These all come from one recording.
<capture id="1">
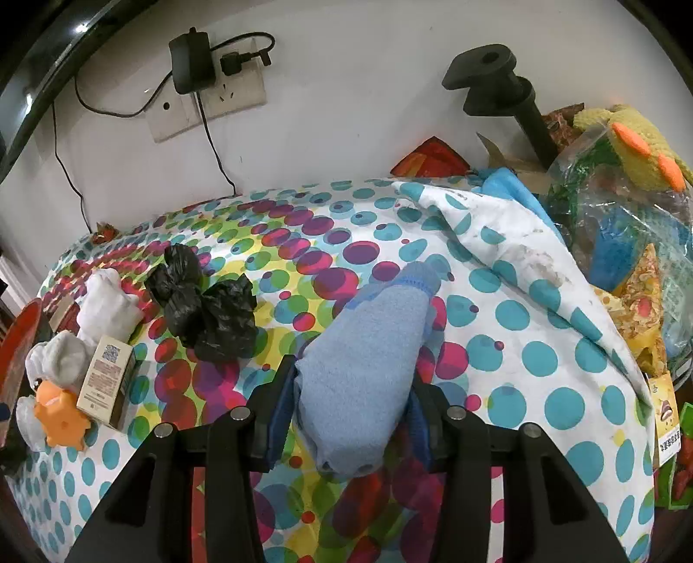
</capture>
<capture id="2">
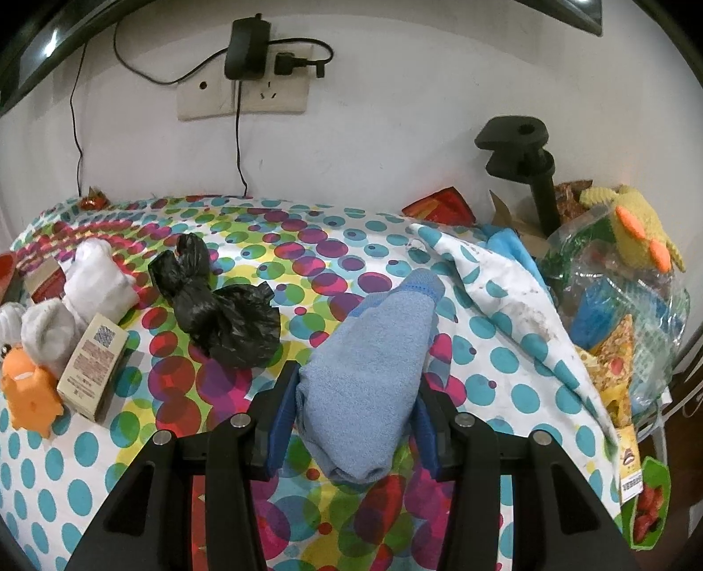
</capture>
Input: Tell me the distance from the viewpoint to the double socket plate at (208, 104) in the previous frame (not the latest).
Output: About 220 mm.
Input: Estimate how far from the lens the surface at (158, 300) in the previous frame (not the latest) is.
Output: It's roughly 181 mm from the lens.
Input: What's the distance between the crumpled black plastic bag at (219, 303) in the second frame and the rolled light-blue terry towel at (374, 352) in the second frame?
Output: Around 100 mm, point to point.
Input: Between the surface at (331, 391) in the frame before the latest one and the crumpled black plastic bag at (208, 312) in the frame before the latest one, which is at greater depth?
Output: It's the crumpled black plastic bag at (208, 312) in the frame before the latest one.
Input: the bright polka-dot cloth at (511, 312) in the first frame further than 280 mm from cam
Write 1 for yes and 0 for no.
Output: 0
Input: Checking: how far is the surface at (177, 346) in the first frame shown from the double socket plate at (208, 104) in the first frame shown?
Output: Around 266 mm, point to point.
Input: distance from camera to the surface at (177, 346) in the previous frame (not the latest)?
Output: About 166 mm from the camera.
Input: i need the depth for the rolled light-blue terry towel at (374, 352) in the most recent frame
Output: It's 101 mm away.
